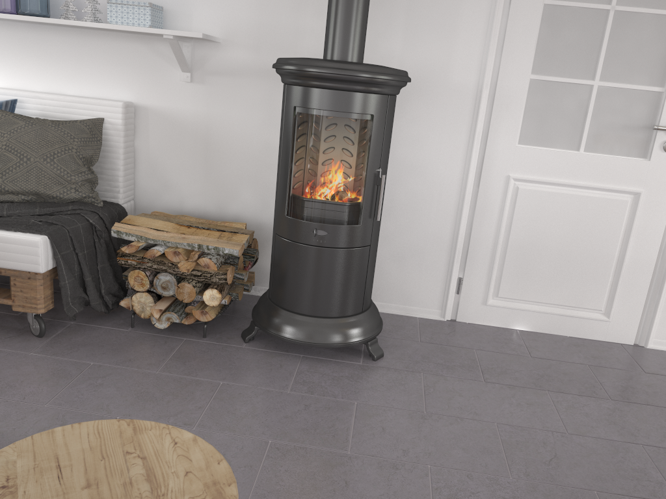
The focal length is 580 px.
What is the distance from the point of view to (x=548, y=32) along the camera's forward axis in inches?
101

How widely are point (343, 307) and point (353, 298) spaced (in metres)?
0.06

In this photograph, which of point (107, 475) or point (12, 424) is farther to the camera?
point (12, 424)

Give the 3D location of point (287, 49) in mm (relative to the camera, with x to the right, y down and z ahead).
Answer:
(-210, -931, 2677)

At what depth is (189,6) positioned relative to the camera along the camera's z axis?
2675 millimetres

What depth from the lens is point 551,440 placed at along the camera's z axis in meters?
1.99

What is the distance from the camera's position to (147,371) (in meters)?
2.17

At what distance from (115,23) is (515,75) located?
180cm

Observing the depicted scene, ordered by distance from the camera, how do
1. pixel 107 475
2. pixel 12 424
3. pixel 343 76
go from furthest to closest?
pixel 343 76 > pixel 12 424 > pixel 107 475

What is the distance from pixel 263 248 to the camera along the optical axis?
2955 millimetres

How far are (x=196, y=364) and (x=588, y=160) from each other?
77.1 inches

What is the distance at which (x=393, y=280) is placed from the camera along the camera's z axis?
292cm

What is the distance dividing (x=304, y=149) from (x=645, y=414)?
5.47 feet

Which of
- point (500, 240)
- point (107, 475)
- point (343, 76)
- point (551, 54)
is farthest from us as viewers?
point (500, 240)

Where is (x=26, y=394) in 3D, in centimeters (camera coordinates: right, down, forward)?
(-103, 49, 195)

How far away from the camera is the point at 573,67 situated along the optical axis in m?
2.58

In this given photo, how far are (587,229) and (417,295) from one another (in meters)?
0.87

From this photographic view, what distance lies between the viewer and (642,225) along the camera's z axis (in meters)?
2.72

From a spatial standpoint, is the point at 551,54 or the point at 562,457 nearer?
the point at 562,457

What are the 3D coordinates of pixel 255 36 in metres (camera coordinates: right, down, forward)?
(-0.36, -0.99, 2.68)

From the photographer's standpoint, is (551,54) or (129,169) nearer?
(551,54)

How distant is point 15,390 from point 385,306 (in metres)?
1.69

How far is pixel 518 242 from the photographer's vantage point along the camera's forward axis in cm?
280
